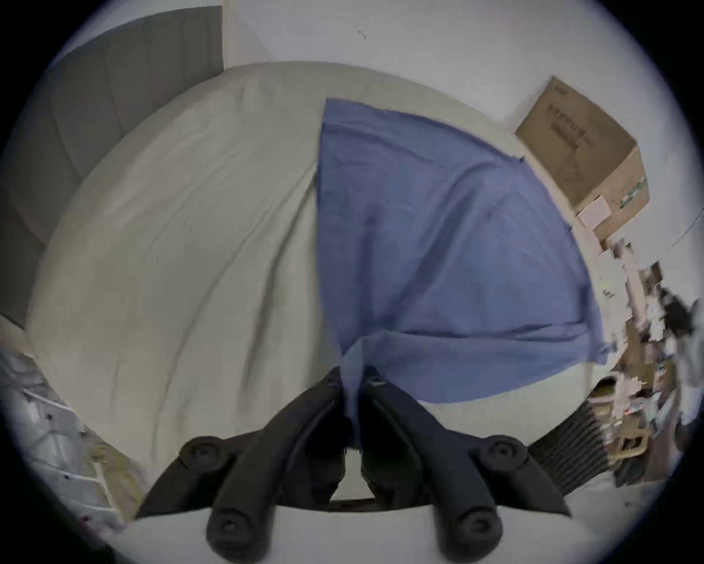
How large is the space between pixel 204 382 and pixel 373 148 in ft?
0.964

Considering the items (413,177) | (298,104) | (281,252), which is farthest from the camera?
(298,104)

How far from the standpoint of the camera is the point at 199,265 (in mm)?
132

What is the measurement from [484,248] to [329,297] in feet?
0.573

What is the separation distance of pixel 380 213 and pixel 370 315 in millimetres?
96

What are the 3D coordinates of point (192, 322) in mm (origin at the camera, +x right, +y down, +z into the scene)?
(-111, 28, 116)

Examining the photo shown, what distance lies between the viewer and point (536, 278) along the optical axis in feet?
0.691

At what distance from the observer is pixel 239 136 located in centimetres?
20.6

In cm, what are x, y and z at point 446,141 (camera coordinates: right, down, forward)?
(17.0, -25.5, 29.5)

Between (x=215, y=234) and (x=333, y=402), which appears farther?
(x=215, y=234)

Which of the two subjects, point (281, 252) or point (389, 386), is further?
point (281, 252)

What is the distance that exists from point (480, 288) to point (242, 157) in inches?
11.37

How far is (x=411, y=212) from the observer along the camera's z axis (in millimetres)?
192

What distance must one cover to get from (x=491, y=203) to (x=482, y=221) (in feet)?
0.199

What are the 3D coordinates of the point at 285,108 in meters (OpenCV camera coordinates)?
(-0.112, -0.293, 0.258)

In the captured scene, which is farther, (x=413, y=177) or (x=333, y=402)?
(x=413, y=177)

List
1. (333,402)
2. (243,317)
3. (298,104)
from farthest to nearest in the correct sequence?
(298,104)
(243,317)
(333,402)

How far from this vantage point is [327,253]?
6.24 inches

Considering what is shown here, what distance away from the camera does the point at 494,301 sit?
0.173m

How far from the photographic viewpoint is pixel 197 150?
185mm

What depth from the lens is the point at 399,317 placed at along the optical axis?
0.481 feet

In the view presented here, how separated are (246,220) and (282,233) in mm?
36

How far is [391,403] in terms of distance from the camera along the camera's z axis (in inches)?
2.83
